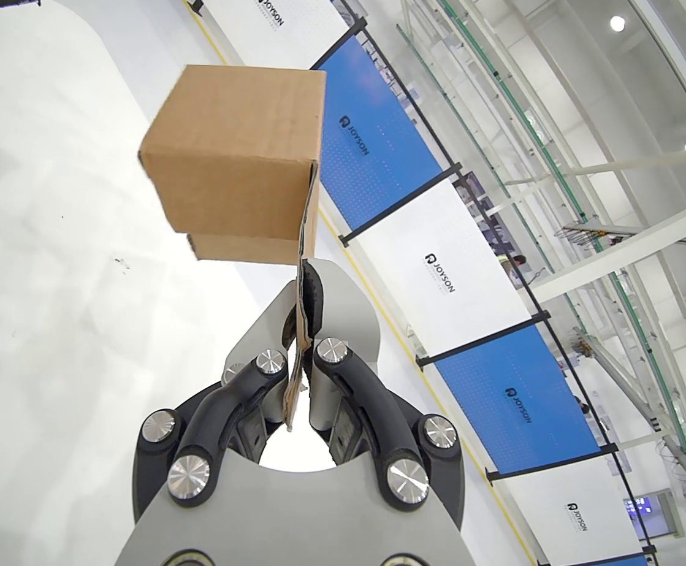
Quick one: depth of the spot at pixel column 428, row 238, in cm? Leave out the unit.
273.7

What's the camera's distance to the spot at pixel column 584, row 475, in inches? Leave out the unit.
111.6

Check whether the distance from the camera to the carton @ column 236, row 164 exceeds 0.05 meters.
Yes.

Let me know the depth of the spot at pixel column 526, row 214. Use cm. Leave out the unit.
402.9

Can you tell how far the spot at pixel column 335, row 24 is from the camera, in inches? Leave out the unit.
92.3

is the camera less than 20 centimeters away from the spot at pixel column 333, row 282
Yes.

